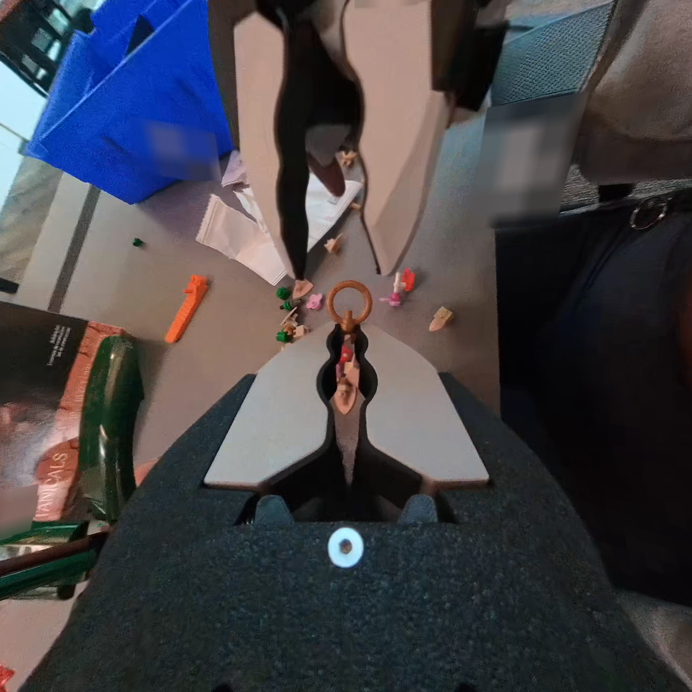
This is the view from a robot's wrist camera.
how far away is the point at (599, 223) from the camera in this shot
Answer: It's about 0.265 m away.
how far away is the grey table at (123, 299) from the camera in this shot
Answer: It's about 0.349 m away.
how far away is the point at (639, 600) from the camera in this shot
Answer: It's about 0.202 m away.
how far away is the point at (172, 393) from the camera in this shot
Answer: It's about 0.270 m away.
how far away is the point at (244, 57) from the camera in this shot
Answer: It's about 0.106 m away.
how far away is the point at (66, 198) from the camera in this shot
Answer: It's about 0.524 m away.
